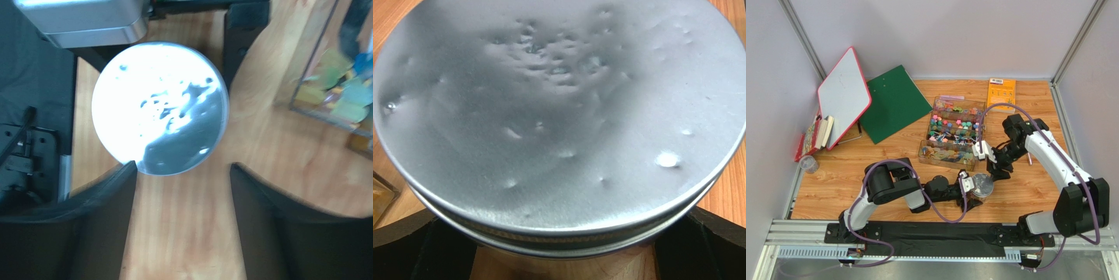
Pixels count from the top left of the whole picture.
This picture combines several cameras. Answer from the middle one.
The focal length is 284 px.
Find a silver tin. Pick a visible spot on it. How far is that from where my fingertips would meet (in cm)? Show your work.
Where the fingertips would meet: at (566, 190), depth ≈ 14.9 cm
Silver tin: at (560, 113), depth ≈ 5.7 cm
Forward = object depth − fingertip depth = 5.7 − 14.9 = -9.2 cm
Right of the fingertips ≈ -0.1 cm
Down from the fingertips ≈ -2.7 cm
Distance = √(forward² + right² + down²) = √((-9.2)² + (-0.1)² + (-2.7)²) = 9.6 cm
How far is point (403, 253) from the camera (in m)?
0.075
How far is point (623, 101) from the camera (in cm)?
5.9
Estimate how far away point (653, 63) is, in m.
0.063
